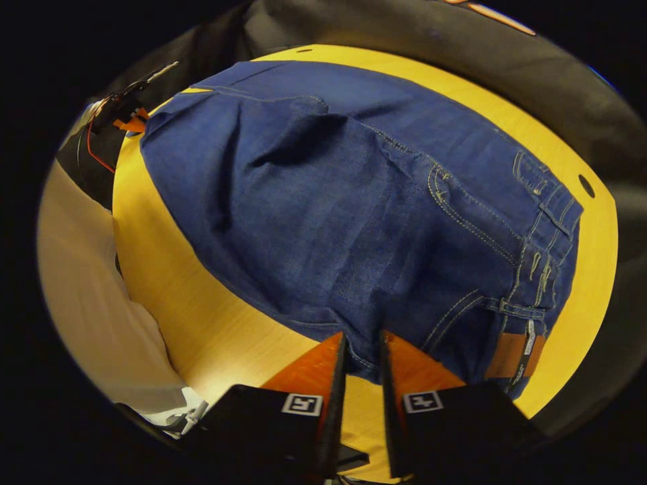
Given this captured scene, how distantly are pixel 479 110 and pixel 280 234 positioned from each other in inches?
14.01

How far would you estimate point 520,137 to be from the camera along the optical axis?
0.188 m

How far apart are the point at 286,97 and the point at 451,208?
26.4 cm

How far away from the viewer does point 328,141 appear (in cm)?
18.8

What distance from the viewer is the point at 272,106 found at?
0.735 ft

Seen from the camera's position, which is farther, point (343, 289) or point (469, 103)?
point (469, 103)

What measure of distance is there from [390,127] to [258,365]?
11.27 inches

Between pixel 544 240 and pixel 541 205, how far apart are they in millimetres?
51

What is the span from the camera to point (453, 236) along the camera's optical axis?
0.485ft

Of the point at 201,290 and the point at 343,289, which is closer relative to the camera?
the point at 343,289

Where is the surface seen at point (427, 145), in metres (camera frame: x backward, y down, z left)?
(-0.179, -0.112, -0.099)

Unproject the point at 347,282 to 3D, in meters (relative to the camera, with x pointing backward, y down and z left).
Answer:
(-0.148, 0.032, -0.016)

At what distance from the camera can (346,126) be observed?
0.192 metres

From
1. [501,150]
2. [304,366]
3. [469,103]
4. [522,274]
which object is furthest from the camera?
[469,103]

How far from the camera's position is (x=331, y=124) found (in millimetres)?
191

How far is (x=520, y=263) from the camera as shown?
12.9 cm

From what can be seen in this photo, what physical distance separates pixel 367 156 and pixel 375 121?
0.213ft

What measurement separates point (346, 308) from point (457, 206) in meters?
0.124

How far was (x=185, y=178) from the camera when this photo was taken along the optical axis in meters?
0.199

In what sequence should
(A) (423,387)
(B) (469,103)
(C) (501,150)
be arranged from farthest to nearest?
(B) (469,103) > (C) (501,150) > (A) (423,387)

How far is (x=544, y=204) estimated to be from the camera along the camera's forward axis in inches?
5.68

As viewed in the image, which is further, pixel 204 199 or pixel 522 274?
pixel 204 199

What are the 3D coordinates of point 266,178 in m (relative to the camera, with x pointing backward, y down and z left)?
(-0.184, -0.065, 0.053)
